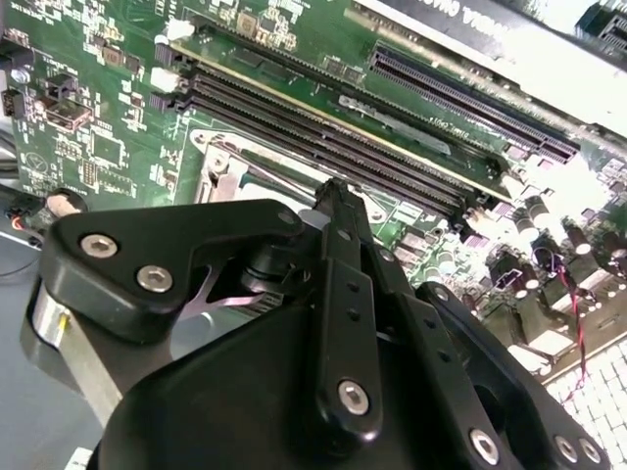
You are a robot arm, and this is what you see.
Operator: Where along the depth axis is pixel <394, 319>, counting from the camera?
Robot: 3.9 inches
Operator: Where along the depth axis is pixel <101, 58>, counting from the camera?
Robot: 6.7 inches
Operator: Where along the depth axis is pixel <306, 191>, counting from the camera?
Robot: 7.5 inches
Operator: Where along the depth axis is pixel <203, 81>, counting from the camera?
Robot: 6.5 inches
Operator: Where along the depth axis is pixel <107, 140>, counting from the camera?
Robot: 7.7 inches
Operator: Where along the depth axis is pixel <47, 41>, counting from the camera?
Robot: 6.7 inches
